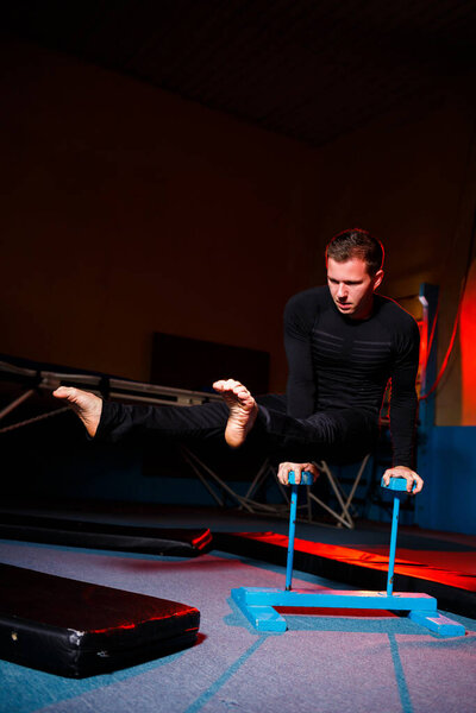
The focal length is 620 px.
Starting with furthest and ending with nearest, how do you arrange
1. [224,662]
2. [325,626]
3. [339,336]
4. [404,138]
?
1. [404,138]
2. [339,336]
3. [325,626]
4. [224,662]

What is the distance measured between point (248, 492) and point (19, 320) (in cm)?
261

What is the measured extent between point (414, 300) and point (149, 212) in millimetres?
2694

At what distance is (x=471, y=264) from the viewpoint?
212 inches

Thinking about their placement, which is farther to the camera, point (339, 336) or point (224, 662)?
point (339, 336)

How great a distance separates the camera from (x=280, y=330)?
678 centimetres

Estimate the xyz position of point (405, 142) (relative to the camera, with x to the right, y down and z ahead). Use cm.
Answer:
(168, -216, 624)

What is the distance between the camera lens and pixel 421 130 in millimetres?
6082

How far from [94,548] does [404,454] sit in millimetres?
1453

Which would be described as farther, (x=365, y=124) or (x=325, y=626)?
(x=365, y=124)

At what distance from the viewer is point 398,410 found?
2.23 metres

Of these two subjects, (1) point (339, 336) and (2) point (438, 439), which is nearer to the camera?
(1) point (339, 336)

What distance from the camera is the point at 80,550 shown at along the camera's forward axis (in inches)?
109

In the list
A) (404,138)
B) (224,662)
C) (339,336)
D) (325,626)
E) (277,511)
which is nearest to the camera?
(224,662)

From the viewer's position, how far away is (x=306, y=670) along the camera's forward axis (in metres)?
1.35

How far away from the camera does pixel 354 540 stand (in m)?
3.88

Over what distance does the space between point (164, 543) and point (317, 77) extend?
484 centimetres

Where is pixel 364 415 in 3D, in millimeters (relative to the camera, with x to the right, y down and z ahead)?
(437, 203, 2139)

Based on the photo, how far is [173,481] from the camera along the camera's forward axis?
595 cm

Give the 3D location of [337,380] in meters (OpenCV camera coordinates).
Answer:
(0.36, 0.09, 2.25)

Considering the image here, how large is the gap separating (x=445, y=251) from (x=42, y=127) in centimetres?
382

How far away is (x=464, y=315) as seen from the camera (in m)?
5.38

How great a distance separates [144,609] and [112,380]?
102 inches
